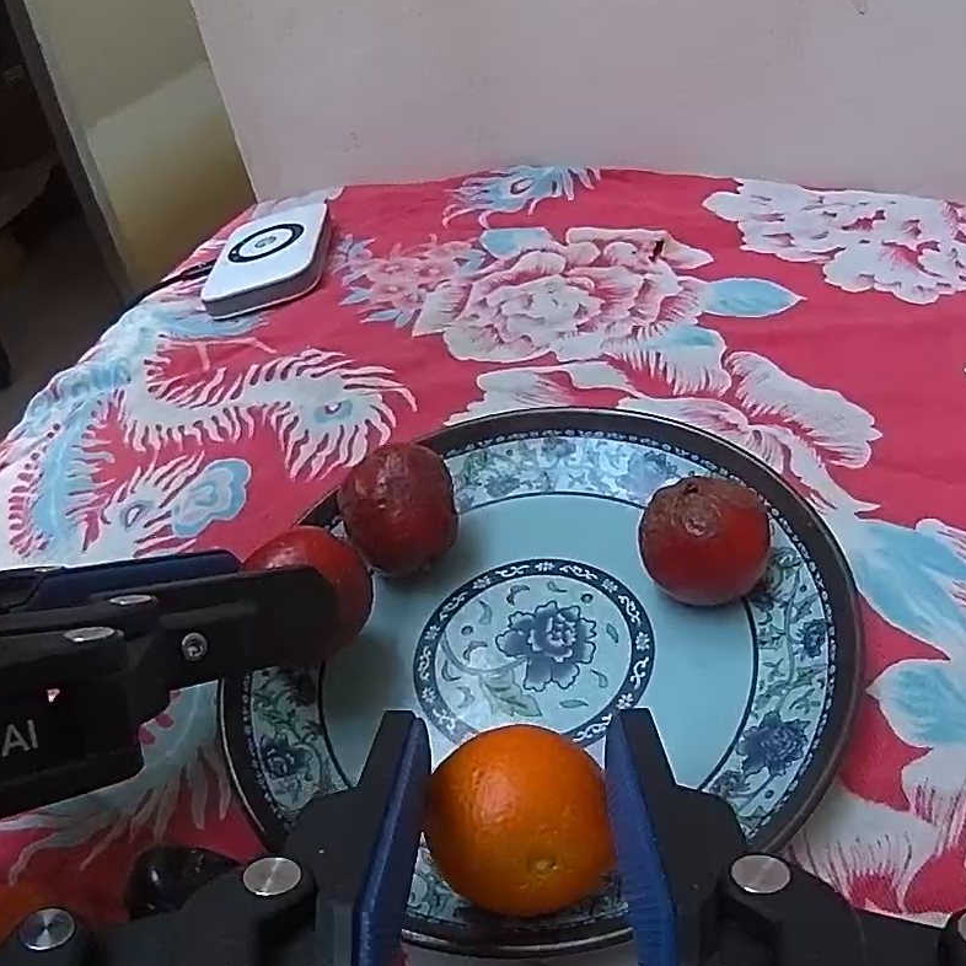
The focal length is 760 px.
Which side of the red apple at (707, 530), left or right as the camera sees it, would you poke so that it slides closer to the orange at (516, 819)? Right.
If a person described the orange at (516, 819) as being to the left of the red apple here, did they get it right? Yes.
